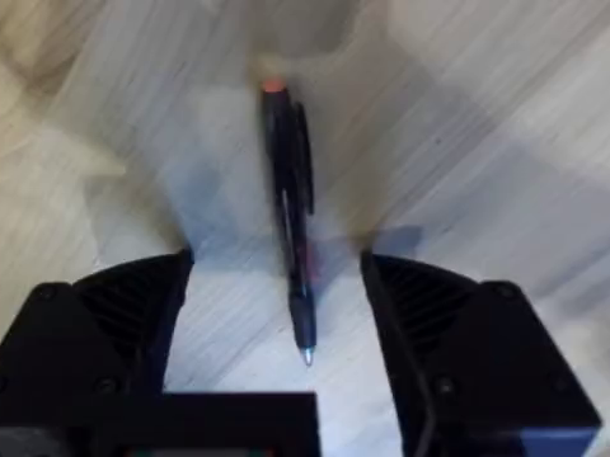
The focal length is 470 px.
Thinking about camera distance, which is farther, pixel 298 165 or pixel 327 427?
pixel 327 427

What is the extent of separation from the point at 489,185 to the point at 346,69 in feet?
0.259

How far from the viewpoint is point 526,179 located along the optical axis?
0.197 meters

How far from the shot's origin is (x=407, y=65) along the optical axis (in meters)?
0.168

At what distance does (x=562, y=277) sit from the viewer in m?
0.227

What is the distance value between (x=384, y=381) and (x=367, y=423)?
3.9cm

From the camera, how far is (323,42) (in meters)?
0.161

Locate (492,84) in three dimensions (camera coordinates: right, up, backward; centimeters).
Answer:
(6.8, 5.3, -17.4)

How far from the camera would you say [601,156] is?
194 mm

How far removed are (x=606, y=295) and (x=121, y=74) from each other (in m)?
0.240

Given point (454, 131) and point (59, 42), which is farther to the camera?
point (454, 131)

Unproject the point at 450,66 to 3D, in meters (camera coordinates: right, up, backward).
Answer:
(0.052, 0.058, -0.169)

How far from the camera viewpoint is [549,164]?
0.636 ft

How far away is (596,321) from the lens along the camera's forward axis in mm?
245

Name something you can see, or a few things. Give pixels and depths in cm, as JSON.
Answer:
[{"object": "black pen", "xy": [291, 217], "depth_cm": 18.9}]

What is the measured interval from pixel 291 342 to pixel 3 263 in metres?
0.141

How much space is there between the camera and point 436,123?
0.181m

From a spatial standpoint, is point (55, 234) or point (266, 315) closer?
point (55, 234)
